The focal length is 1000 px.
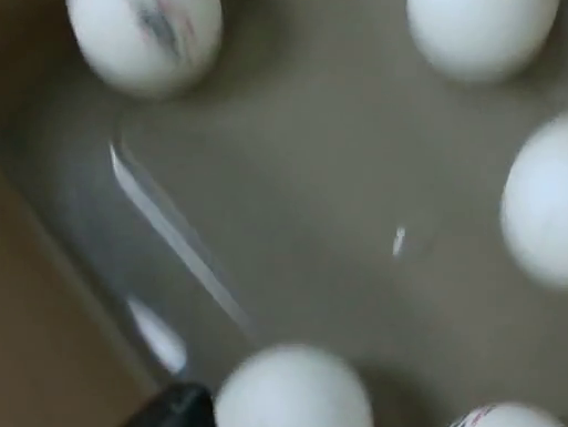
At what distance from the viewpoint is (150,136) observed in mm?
303

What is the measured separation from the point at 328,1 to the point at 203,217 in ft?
0.24

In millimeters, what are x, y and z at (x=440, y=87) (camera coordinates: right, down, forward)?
(43, -36, 278)

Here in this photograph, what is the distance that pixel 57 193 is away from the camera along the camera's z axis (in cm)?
31.0

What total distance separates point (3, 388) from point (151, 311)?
6.1cm

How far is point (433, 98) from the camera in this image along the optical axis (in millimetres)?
278

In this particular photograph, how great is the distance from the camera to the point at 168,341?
0.957ft

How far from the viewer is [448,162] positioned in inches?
10.80

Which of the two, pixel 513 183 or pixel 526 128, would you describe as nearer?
pixel 513 183

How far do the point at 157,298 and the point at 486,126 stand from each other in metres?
0.10

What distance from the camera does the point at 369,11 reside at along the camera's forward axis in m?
0.29

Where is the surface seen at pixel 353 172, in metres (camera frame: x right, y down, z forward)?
(0.019, -0.012, 0.282)

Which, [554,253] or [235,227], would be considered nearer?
[554,253]

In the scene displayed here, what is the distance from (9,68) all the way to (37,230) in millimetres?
50

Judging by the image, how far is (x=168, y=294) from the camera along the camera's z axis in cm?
29.4

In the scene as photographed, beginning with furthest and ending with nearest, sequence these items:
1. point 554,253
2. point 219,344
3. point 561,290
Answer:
point 219,344 > point 561,290 > point 554,253

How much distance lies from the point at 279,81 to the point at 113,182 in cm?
5.7

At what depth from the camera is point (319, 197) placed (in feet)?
0.93

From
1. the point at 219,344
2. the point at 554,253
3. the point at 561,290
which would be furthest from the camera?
the point at 219,344

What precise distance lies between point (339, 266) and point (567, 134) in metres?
0.08

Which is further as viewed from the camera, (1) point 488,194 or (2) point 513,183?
(1) point 488,194

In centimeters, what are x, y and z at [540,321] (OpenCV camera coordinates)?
(6.8, 2.9, 26.0)

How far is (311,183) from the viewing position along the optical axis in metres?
0.29
